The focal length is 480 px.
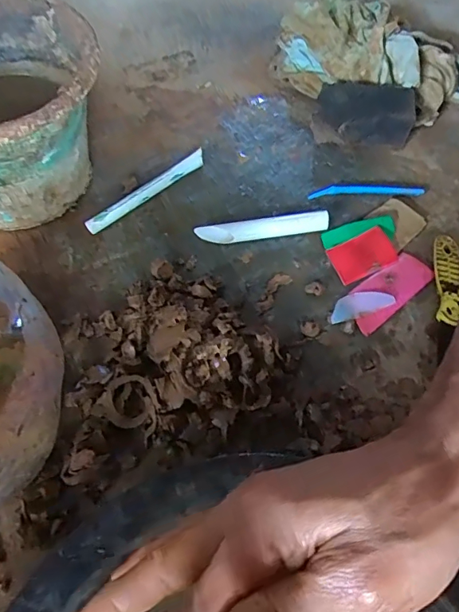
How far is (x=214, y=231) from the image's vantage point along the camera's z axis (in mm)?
539

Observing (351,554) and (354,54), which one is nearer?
(351,554)

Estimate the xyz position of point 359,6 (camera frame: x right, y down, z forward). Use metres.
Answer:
(0.188, -0.431, 0.677)

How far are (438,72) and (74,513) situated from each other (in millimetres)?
650

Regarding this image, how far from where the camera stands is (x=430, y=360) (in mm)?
471

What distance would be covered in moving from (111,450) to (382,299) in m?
0.303

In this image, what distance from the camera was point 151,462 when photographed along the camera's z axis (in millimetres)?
427

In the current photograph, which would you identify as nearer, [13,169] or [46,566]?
[46,566]

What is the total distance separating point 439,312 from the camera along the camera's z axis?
47.9 centimetres

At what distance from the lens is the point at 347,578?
17.1 cm

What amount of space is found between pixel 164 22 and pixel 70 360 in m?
0.628

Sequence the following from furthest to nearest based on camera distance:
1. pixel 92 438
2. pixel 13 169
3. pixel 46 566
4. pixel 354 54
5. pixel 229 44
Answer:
pixel 229 44
pixel 354 54
pixel 13 169
pixel 92 438
pixel 46 566

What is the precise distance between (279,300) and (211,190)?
175mm

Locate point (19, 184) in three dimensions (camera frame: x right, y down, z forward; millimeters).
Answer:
(-214, -125, 491)

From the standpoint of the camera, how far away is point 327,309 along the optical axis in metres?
0.501

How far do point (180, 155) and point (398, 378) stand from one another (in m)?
0.383

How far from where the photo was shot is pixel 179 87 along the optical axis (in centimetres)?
68.4

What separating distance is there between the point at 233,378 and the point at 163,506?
0.151m

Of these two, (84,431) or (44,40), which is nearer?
(84,431)

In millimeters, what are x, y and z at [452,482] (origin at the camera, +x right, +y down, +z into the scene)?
(92, 73, 199)

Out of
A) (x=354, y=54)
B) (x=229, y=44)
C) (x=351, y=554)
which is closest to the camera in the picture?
(x=351, y=554)

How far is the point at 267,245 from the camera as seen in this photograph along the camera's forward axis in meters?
0.548

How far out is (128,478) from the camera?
0.421 m
